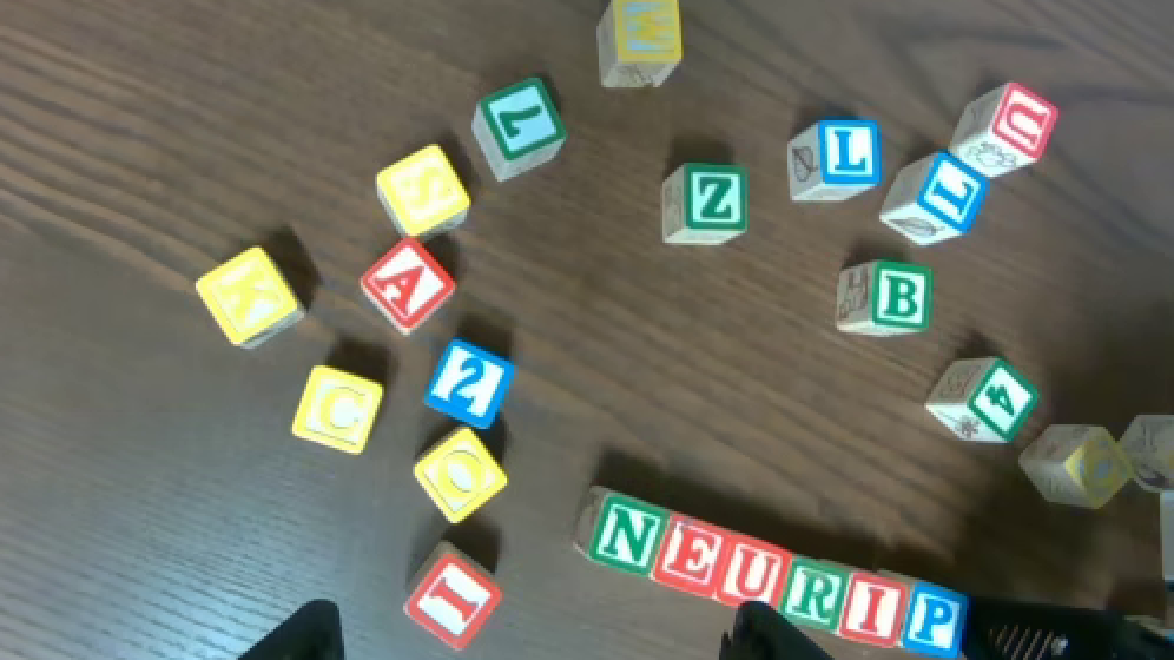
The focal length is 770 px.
If you rotated the image a full 360 degrees, which side of the blue-lettered cube at pixel (835, 161) would the yellow cube at pixel (458, 472) be on, left or right?
(1) right (2) left
Answer: 2
To shift the view from the yellow cube at pixel (458, 472) toward the blue-lettered cube at pixel (835, 161), should the camera pan left or right?
(1) right (2) left
Answer: 1
